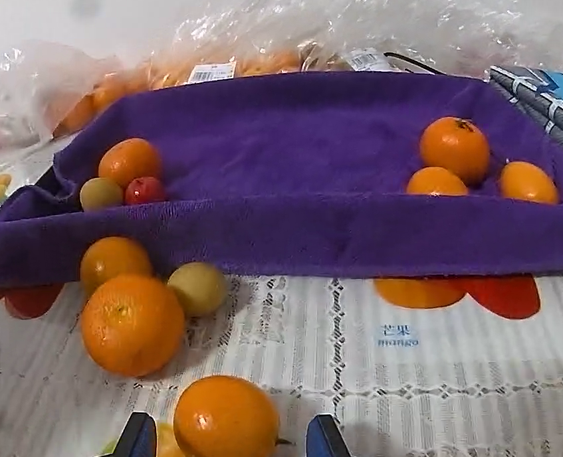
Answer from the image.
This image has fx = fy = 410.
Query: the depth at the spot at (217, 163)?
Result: Approx. 27.7 cm.
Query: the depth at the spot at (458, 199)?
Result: Approx. 16.4 cm.
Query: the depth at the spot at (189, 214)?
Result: Approx. 17.5 cm.
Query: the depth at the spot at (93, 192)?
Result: Approx. 22.5 cm.
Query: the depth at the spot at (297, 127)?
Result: Approx. 31.6 cm.
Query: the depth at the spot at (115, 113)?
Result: Approx. 32.8 cm.
